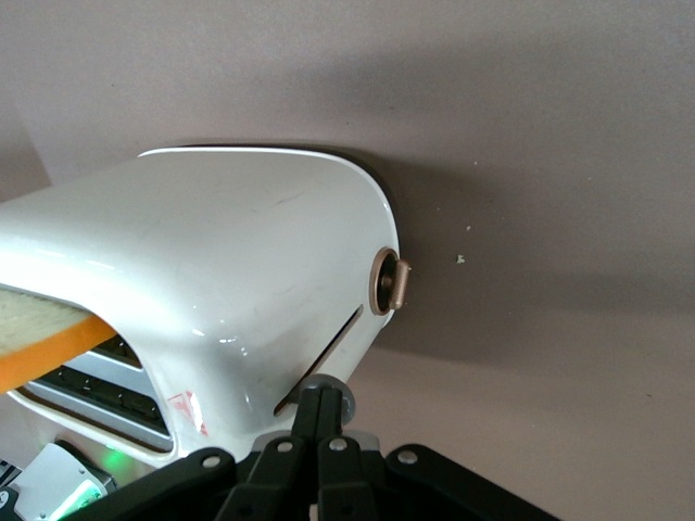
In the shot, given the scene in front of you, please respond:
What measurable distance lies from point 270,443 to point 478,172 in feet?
0.603

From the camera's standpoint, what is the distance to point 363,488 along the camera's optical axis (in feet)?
0.276

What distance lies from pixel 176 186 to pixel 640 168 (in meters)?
0.231

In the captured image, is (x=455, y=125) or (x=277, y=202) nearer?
(x=277, y=202)

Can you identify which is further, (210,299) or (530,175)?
(530,175)

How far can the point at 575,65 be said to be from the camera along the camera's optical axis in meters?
0.194

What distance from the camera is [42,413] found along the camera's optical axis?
24.5 cm

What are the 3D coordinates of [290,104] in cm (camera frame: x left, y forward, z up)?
(3.9, 26.6, 10.0)

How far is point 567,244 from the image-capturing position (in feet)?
0.761

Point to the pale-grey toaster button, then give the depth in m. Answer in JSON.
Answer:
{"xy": [345, 401], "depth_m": 0.147}

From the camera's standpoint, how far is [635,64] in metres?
0.185

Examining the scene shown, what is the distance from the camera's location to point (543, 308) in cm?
25.5

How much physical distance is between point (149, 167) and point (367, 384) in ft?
0.766

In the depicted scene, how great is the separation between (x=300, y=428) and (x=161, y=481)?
0.040 meters

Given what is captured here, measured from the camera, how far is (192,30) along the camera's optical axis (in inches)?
10.72

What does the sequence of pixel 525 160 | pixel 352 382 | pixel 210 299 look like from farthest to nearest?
pixel 352 382 > pixel 525 160 > pixel 210 299

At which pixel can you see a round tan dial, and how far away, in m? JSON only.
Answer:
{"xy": [390, 282], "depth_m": 0.241}

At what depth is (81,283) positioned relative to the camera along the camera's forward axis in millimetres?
160

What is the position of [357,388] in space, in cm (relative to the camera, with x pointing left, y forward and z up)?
(-0.5, 35.8, -10.9)
